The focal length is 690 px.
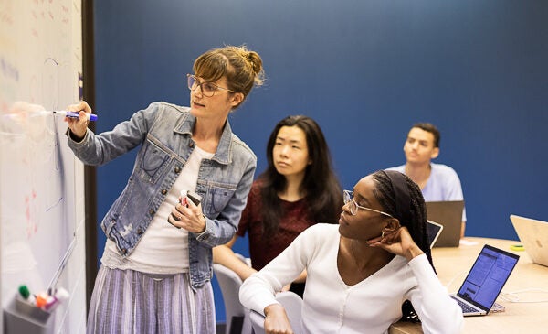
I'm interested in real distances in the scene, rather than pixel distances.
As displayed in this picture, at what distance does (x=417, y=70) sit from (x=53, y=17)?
12.1ft

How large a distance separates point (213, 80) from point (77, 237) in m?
1.24

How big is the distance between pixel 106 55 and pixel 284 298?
8.83ft

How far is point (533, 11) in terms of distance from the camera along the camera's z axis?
5.56 meters

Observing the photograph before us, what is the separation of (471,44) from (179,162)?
146 inches

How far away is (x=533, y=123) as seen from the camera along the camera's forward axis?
564 centimetres

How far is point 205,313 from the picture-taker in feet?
8.38

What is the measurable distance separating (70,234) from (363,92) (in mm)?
3094

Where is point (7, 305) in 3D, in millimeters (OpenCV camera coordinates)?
(-546, 283, 1414)

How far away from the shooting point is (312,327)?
2398 millimetres

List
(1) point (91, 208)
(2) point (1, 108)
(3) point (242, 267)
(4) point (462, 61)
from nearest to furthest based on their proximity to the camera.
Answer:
(2) point (1, 108) → (3) point (242, 267) → (1) point (91, 208) → (4) point (462, 61)

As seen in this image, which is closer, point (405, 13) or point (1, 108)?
point (1, 108)

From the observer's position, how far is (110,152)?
232 cm

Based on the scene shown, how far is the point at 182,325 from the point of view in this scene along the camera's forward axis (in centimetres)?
247

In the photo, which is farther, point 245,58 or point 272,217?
point 272,217

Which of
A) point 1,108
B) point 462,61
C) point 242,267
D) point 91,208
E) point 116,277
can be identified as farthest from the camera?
point 462,61

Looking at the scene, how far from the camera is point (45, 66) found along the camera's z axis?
6.61 feet

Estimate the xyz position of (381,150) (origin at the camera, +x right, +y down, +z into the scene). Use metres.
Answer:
(0.84, -0.13, 5.40)

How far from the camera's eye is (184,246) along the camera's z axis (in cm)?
247

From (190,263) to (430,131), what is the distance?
2705 millimetres

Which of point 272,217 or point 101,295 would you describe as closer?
point 101,295

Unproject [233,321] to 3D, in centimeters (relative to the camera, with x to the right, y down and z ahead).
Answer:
(-20, 75, 333)

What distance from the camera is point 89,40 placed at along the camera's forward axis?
451 cm
